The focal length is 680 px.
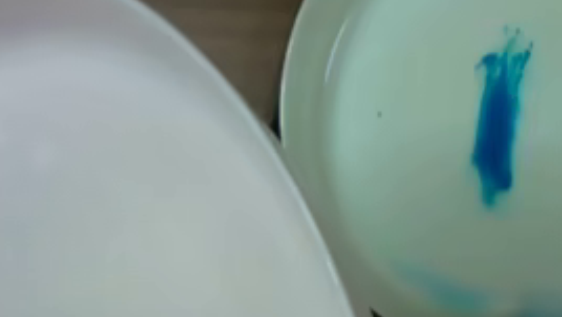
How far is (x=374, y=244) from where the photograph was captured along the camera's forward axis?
10.17 inches

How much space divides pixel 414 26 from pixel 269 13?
0.209 ft

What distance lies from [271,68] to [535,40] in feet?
0.352

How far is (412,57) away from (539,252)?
90 millimetres

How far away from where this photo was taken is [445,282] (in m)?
0.250

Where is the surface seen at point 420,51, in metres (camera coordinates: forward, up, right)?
(0.265, 0.042, 0.055)

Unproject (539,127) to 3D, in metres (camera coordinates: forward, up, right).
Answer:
(0.252, 0.013, 0.099)

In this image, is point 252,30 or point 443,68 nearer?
point 443,68

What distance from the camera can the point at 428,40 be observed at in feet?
0.869

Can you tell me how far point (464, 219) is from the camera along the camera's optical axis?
0.253 metres

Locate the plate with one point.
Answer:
(51, 311)

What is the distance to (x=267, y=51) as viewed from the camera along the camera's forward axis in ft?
0.962

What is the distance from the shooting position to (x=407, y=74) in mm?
265

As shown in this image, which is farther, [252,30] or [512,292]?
[252,30]

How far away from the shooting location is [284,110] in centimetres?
26.6

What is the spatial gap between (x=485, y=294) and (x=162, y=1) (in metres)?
0.184

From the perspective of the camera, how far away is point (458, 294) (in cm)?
24.8
